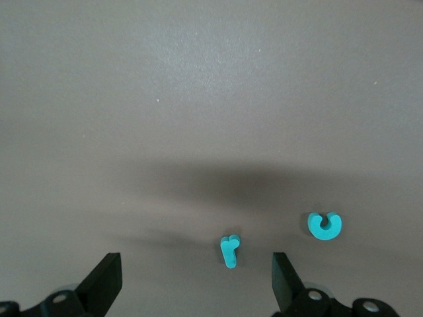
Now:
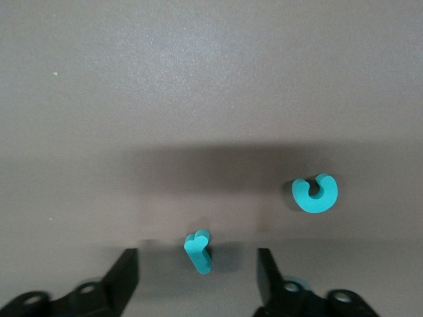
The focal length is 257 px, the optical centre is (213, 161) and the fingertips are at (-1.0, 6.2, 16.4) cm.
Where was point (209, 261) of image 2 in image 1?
[235, 259]
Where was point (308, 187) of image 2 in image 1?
[320, 220]
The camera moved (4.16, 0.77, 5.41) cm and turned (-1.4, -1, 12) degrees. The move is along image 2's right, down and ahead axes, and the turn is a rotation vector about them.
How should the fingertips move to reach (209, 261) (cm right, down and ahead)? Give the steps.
Match in image 1: (235, 259)
Lens distortion: small
Without the rotation = (235, 259) rotated by (1.4, 1, -12) degrees = (258, 245)
Disparity in x = 258 - 209 = 49 px
Pixels from centre = 258 - 213 = 45 px
Depth = (focal length × move right - pixels from centre × move ahead) / disparity = (257 × 4.16 - 45 × 5.41) / 49 = (1069.12 - 243.45) / 49 = 825.67 / 49 = 16.9 cm
Right of the camera = (x - centre x) × depth / focal length = (209 - 213) × 16.9 / 257 = -0.3 cm
Down from the camera = (y - centre y) × depth / focal length = (261 - 161) × 16.9 / 257 = 6.6 cm
From the fingertips = (right, down, depth) - fingertips = (-0.3, 6.6, 16.9) - (-1.0, 6.2, 16.4) = (0.7, 0.4, 0.5) cm
Would closing now pinch that exact spot? yes
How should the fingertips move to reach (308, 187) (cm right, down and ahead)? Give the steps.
Match in image 1: (320, 220)
Lens distortion: small
Without the rotation = (320, 220) rotated by (1.4, 1, -12) degrees = (334, 190)
Disparity in x = 334 - 308 = 26 px
Pixels from centre = 334 - 213 = 121 px
Depth = (focal length × move right - pixels from centre × move ahead) / disparity = (257 × 4.16 - 121 × 5.41) / 26 = (1069.12 - 654.61) / 26 = 414.51 / 26 = 15.9 cm
Right of the camera = (x - centre x) × depth / focal length = (308 - 213) × 15.9 / 257 = 5.9 cm
Down from the camera = (y - centre y) × depth / focal length = (187 - 161) × 15.9 / 257 = 1.6 cm
From the fingertips = (right, down, depth) - fingertips = (5.9, 1.6, 15.9) - (-1.0, 6.2, 16.4) = (6.9, -4.6, -0.5) cm
Would closing now pinch that exact spot? no
